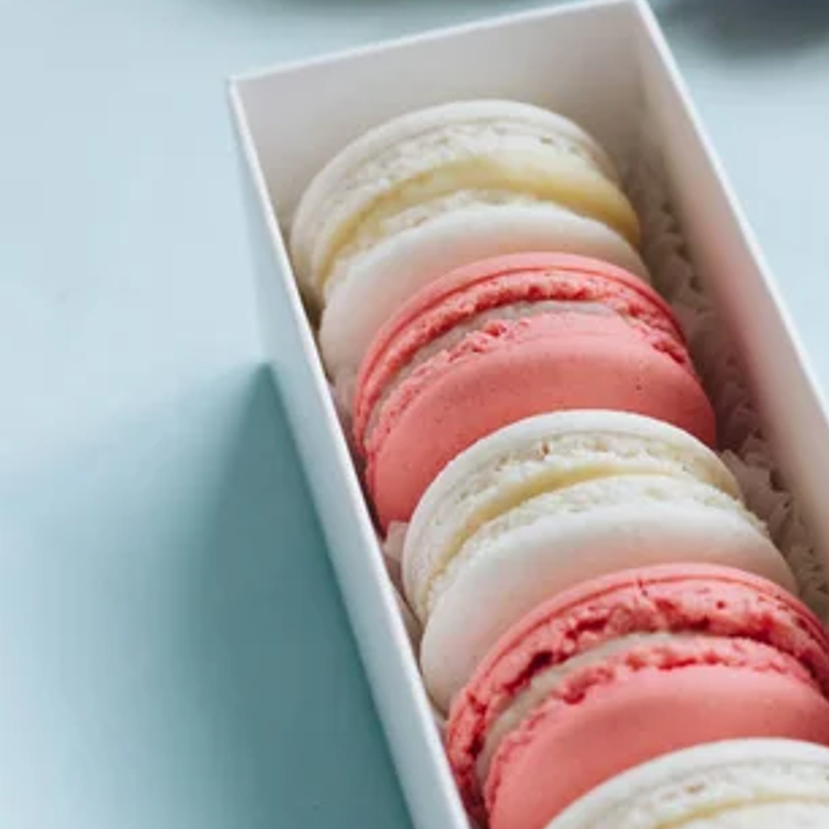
(1) How long is the pink macaron seen at x=638, y=689 please?
Solution: 0.044 metres
(2) Need depth of the pink macaron seen at x=638, y=689 from the camera.
Solution: 0.442 metres
